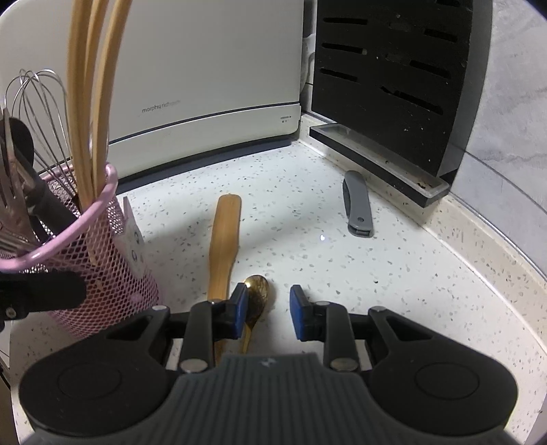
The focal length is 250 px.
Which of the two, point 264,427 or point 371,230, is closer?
point 264,427

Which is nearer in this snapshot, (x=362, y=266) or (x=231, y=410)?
(x=231, y=410)

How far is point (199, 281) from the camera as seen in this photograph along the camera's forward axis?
0.18m

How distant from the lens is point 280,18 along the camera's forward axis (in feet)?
0.75

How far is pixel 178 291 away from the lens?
6.93 inches

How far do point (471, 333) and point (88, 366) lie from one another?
22.7cm

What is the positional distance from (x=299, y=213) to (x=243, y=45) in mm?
203

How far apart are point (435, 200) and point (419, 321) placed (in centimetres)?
10.3

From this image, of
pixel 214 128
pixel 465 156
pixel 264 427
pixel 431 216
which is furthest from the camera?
pixel 214 128

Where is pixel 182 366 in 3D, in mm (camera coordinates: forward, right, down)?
(54, -22, 33)

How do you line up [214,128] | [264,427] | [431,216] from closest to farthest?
[264,427] → [431,216] → [214,128]

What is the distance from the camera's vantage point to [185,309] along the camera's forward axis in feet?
0.54

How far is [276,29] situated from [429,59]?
195mm

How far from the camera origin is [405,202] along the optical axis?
24.0 centimetres

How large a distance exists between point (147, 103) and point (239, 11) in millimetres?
144

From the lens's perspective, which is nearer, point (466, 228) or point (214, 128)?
point (466, 228)

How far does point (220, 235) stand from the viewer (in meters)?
0.22

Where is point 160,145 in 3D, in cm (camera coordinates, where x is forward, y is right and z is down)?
(26.5, -12.6, -9.8)

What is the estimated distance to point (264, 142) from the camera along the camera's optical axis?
343mm

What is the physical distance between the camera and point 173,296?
17.2 cm

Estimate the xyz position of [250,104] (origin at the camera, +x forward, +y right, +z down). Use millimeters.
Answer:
(291, -24, -156)

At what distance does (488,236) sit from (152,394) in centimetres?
25.0

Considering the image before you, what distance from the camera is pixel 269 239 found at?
21.6 cm
